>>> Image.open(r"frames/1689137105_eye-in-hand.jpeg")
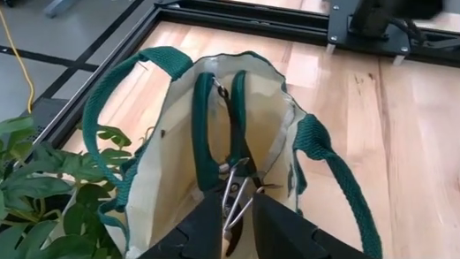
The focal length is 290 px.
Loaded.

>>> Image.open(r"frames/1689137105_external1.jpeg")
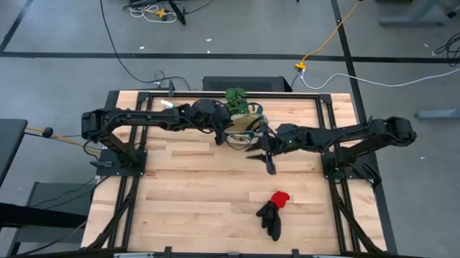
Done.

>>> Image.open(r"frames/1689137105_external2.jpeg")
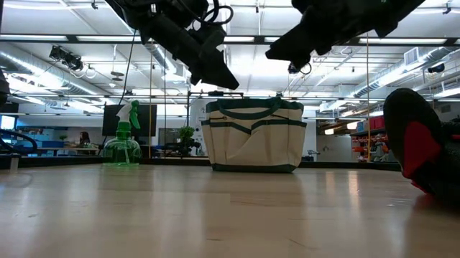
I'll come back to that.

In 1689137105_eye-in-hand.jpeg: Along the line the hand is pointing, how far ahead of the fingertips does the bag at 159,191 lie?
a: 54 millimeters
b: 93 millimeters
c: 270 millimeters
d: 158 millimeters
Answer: a
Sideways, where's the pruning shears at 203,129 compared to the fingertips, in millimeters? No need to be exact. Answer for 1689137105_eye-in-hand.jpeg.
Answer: 17 millimeters left
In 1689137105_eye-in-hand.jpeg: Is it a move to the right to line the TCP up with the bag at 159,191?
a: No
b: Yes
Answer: a
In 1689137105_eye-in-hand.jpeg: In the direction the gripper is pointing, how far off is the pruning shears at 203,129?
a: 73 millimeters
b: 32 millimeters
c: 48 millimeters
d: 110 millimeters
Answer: d
